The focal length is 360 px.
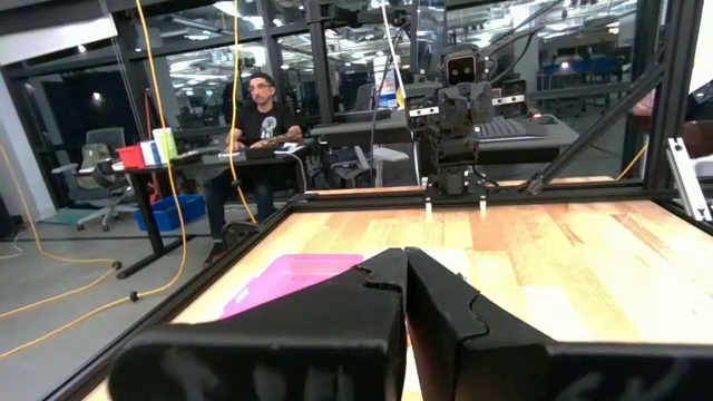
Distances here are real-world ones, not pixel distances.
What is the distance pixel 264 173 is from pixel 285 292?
1.76m

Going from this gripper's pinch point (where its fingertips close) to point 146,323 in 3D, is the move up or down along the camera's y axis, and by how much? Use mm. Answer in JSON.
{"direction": "down", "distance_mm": 125}

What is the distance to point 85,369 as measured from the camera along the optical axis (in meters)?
0.36

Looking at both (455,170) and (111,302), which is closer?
(455,170)

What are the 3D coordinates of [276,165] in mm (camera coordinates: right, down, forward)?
(-498, -232, 2167)

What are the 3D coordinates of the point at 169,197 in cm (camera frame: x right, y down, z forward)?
(-156.4, -5.3, 295.6)

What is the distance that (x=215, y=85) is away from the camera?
11.573ft

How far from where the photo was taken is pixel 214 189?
7.744 feet

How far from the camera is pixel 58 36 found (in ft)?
10.04

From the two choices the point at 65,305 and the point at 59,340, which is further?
the point at 65,305

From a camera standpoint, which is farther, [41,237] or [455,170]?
[41,237]

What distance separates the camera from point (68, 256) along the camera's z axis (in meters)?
2.86

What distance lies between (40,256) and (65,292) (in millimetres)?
984

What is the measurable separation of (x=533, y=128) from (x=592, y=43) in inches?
93.72

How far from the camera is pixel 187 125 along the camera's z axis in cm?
360.9

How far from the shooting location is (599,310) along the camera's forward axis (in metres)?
0.38

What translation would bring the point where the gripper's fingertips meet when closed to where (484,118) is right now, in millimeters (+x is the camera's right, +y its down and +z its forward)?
(170, -143, 413)

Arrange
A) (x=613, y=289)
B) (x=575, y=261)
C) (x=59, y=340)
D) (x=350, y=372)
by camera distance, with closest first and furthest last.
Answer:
(x=350, y=372)
(x=613, y=289)
(x=575, y=261)
(x=59, y=340)

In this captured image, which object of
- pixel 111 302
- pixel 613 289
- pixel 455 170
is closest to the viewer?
pixel 613 289

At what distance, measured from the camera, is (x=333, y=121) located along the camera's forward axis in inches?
47.39

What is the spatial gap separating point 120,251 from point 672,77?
11.023 feet

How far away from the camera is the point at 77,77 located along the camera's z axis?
3515 mm

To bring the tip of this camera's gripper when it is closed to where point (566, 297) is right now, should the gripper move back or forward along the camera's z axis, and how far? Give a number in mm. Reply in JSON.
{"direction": "forward", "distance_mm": 297}

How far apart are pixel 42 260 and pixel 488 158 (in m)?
3.51

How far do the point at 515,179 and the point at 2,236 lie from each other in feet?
15.12

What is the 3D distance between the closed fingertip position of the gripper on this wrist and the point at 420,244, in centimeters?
48.6

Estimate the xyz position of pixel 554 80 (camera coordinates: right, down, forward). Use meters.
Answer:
(1.552, -0.985, 2.859)
